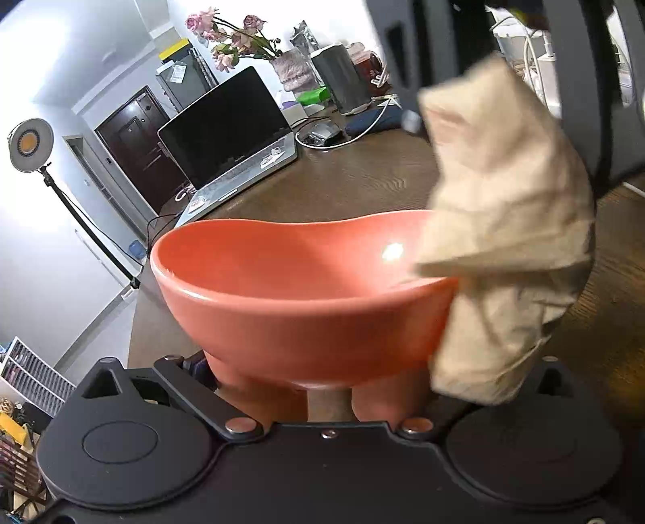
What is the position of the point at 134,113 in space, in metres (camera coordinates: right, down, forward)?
(-2.689, -2.093, 3.105)

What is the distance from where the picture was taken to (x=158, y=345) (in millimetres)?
321

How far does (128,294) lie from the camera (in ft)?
8.720

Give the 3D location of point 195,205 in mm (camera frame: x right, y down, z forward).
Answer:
(-310, -140, 641)

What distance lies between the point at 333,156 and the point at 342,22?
0.553 meters

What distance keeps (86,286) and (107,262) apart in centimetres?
41.6

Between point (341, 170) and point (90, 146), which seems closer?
point (341, 170)

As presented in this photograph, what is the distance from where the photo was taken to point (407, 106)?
3.74 inches

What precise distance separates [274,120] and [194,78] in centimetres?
241.8

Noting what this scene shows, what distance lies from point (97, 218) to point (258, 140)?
2.796 m

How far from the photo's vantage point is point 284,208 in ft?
1.363

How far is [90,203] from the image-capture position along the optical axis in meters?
2.374

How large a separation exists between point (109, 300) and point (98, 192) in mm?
1263

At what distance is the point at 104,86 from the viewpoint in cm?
262.5

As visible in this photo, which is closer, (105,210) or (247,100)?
(247,100)

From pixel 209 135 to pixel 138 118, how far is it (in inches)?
149.49

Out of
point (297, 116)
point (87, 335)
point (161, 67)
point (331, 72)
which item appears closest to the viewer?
point (331, 72)

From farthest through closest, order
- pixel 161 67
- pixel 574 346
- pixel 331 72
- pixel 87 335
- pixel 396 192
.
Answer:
pixel 87 335
pixel 161 67
pixel 331 72
pixel 396 192
pixel 574 346

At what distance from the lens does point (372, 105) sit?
0.614m

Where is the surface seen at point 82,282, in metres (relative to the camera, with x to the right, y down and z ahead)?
(-2.631, 0.177, 2.397)

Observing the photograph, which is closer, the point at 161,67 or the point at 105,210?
the point at 161,67

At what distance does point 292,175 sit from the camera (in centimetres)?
50.5

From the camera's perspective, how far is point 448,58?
0.067m
